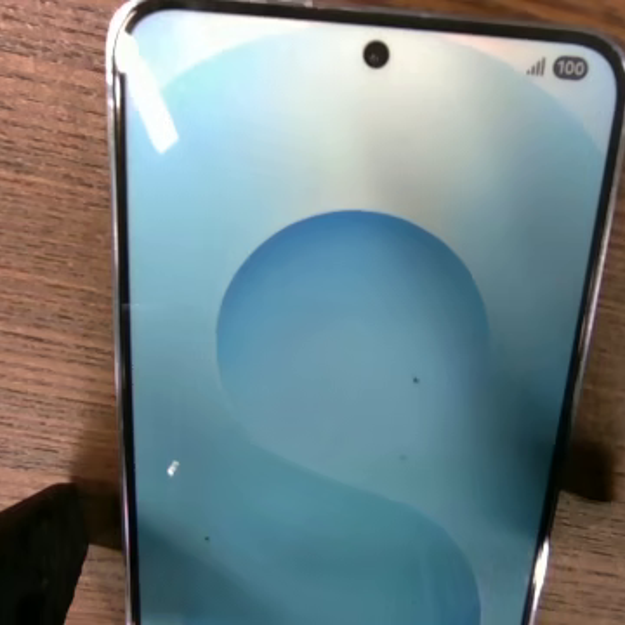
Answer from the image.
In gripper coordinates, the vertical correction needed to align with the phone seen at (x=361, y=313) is 1.3 inches up.
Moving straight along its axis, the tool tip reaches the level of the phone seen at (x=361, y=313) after 0.3 inches.
